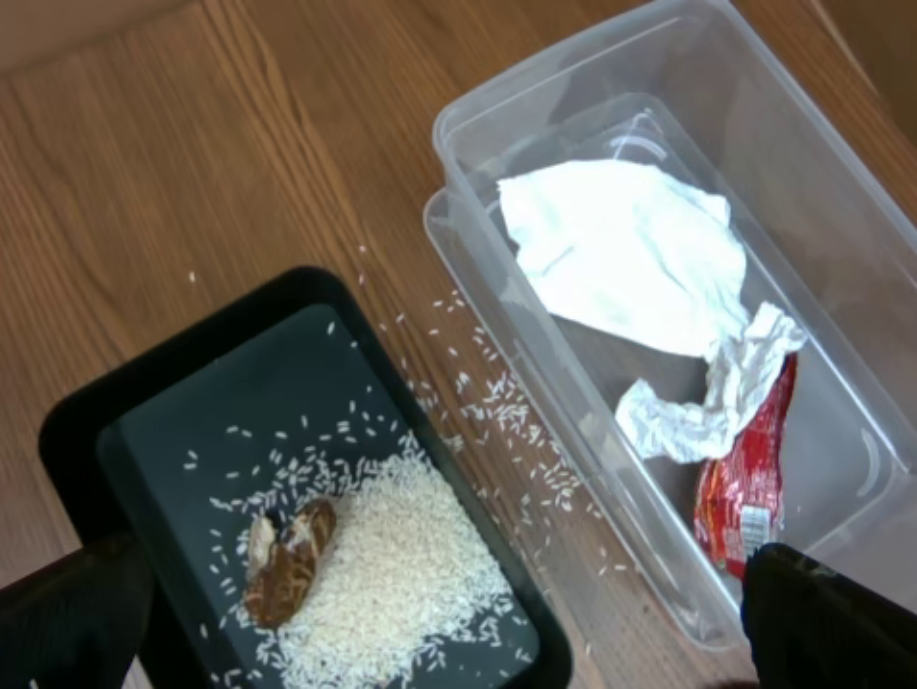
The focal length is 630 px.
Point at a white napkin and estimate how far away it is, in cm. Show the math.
Pixel: (633, 256)
Edge pixels: (580, 162), (741, 427)
Span in pixels = √((741 − 580)² + (427 − 162)²) = 310 px
Real span ≈ 19.2 cm
Distance = focal length × real span / span in pixels = 630 × 19.2 / 310 = 39.0 cm
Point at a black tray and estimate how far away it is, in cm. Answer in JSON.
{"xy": [252, 372], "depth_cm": 38.4}
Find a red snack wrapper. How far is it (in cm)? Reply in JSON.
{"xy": [741, 516], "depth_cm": 35.9}
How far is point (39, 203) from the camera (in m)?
0.410
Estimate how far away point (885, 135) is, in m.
0.453
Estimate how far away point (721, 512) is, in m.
0.357
